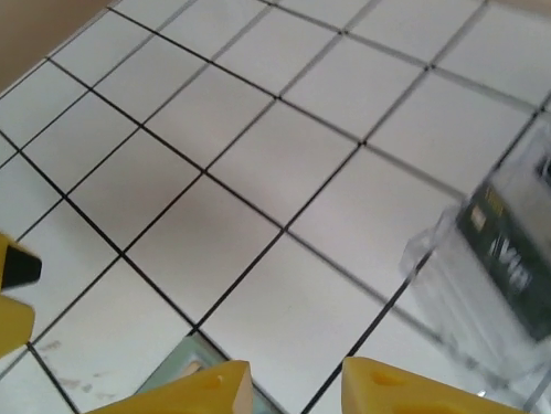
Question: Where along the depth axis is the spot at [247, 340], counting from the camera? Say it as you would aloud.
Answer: Thirty-one centimetres.

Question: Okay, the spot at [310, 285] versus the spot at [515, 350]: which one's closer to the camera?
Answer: The spot at [515, 350].

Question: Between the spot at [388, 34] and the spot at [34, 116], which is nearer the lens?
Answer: The spot at [388, 34].

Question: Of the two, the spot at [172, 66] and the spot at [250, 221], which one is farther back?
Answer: The spot at [172, 66].

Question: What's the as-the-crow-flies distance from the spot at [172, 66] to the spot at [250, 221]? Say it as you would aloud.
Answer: Twenty-two centimetres.

